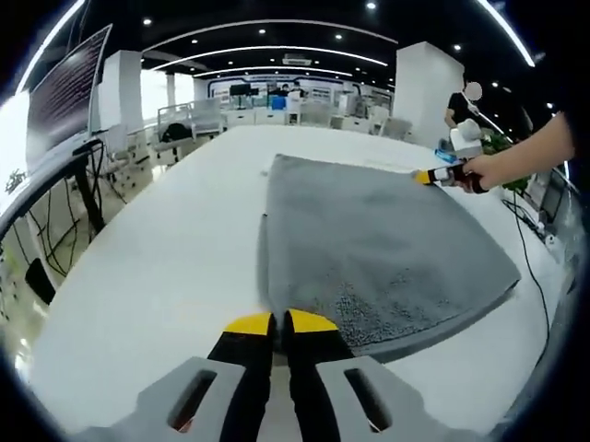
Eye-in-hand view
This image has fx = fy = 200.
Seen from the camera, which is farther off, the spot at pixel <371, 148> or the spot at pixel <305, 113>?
the spot at pixel <305, 113>
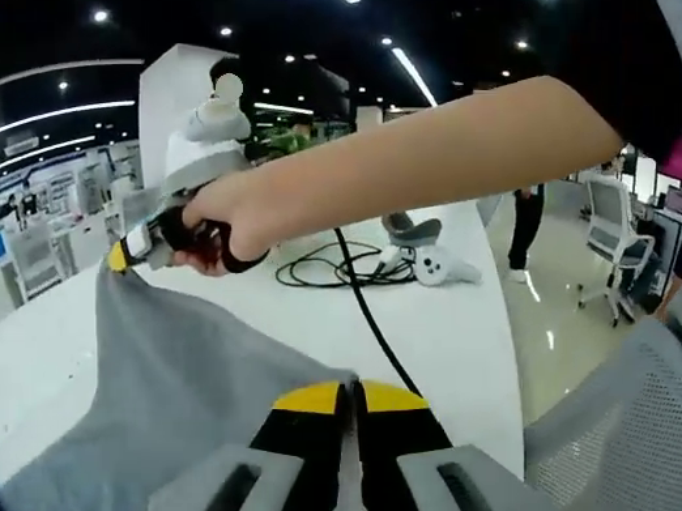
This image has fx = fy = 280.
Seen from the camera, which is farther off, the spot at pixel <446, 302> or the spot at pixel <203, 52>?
the spot at pixel <203, 52>
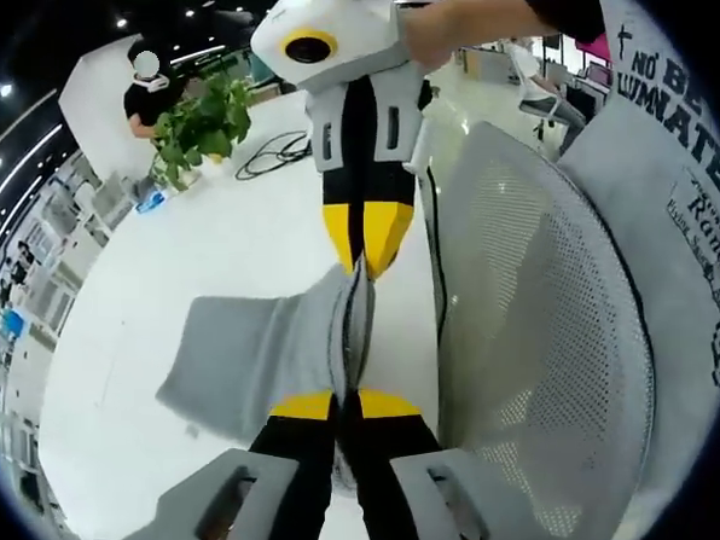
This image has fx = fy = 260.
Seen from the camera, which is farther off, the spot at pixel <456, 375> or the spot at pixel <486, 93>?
the spot at pixel <486, 93>
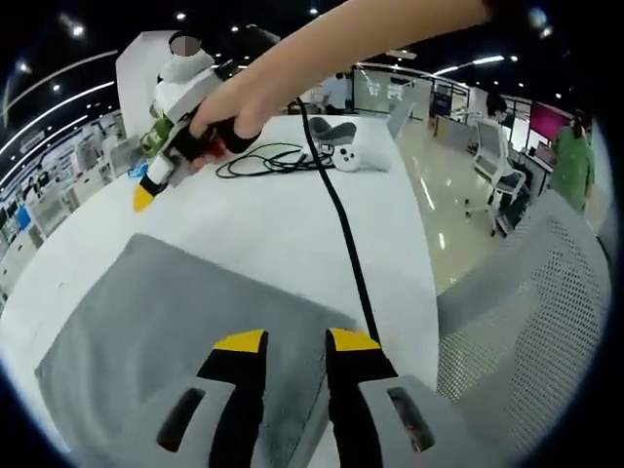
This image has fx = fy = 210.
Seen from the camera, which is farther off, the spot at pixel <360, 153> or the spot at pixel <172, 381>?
the spot at pixel <360, 153>
